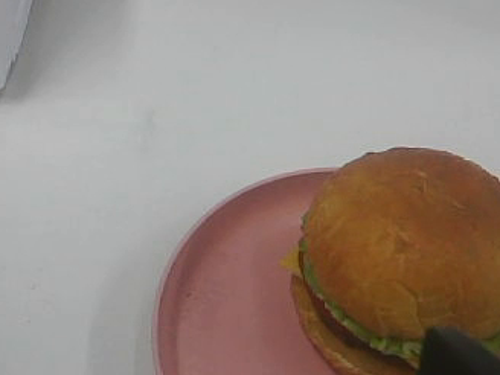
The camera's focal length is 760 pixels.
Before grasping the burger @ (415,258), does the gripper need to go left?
Nope
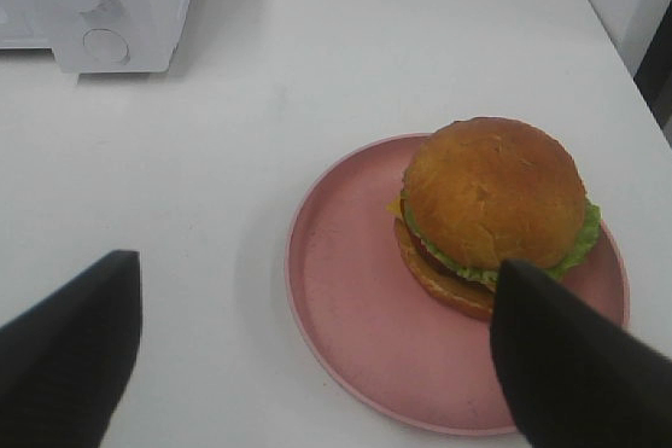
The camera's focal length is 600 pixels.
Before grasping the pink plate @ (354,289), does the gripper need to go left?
Nope
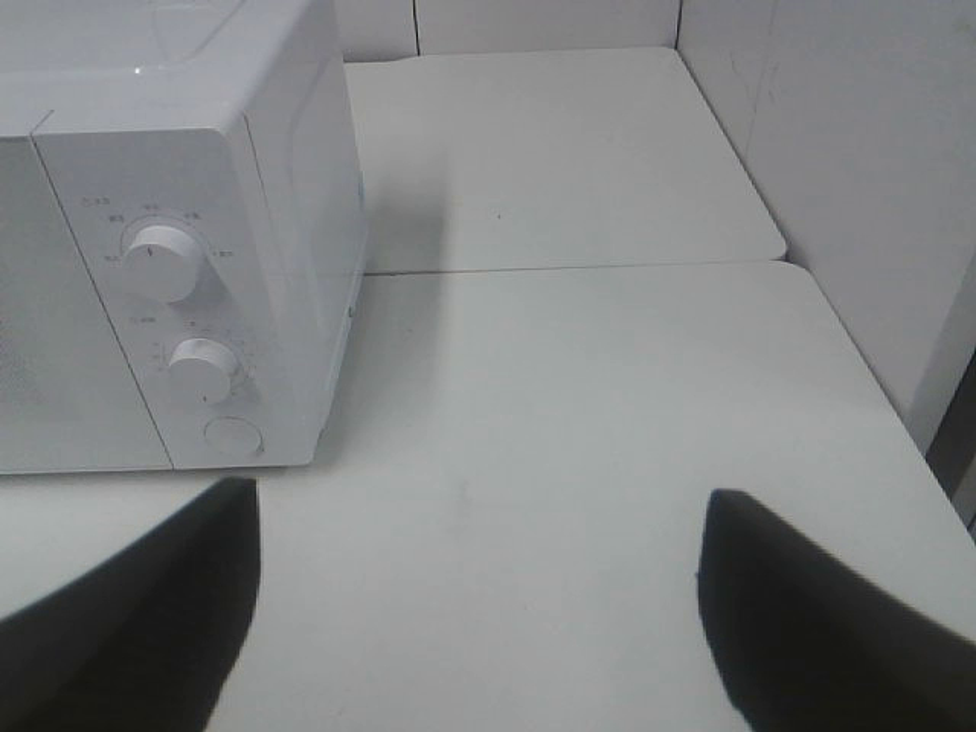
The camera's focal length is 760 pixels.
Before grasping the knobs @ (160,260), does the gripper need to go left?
Yep
